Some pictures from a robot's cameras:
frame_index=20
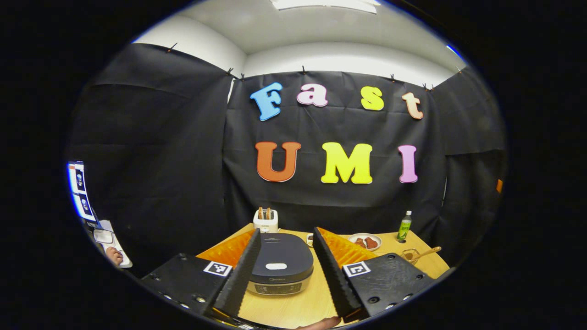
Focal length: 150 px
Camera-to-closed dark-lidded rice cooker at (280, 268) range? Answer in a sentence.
It's roughly 0.305 meters from the lens.
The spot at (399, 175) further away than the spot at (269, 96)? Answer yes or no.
no
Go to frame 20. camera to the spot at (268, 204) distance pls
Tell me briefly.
0.940 meters, roughly.
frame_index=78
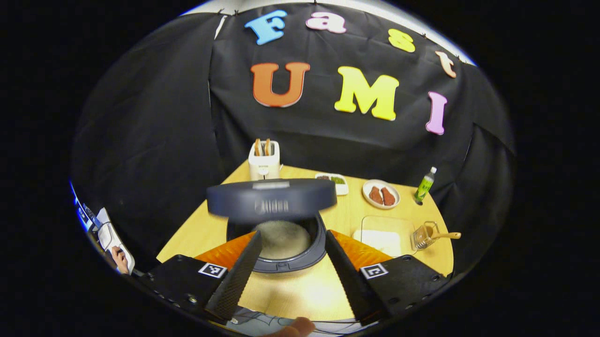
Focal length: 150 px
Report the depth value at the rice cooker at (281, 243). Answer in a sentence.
It's 0.263 meters away.
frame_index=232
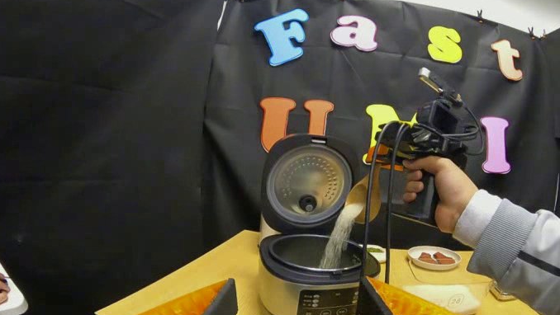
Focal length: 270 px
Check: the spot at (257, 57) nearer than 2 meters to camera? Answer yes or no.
yes
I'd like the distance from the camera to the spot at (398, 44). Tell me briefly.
Approximately 1.033 meters.
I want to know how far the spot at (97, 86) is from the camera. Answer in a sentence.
The camera is 0.704 meters from the spot at (97, 86).
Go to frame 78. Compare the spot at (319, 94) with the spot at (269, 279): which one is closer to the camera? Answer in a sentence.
It's the spot at (269, 279).
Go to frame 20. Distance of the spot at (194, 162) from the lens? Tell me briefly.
Approximately 0.794 meters.
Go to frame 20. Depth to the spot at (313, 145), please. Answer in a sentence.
The spot at (313, 145) sits about 0.919 meters away.
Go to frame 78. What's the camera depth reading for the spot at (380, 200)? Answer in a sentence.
I'd say 0.575 meters.
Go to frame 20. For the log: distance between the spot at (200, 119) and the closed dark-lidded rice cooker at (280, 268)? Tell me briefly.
~1.023 meters
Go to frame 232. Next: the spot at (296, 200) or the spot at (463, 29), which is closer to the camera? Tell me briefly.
Closer: the spot at (296, 200)
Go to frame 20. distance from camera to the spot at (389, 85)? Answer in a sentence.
The depth is 0.815 meters.
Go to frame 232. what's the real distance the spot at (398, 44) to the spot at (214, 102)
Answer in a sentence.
I get 0.898 meters.
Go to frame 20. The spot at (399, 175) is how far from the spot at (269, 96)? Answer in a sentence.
My estimate is 1.124 meters.
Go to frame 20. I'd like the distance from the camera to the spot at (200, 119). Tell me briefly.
0.796 meters, roughly.
